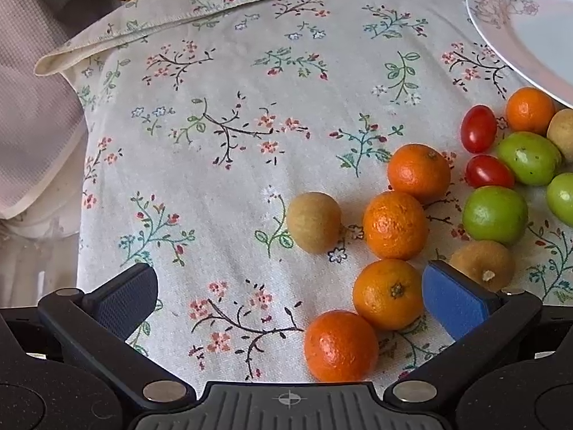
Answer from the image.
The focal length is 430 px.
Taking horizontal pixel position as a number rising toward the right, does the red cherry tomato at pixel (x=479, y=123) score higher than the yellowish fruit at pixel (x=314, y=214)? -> yes
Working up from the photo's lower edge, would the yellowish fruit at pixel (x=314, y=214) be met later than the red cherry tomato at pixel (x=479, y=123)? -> no
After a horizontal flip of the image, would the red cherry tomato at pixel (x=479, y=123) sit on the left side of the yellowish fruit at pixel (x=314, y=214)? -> yes
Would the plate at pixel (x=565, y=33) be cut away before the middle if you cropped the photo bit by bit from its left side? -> no
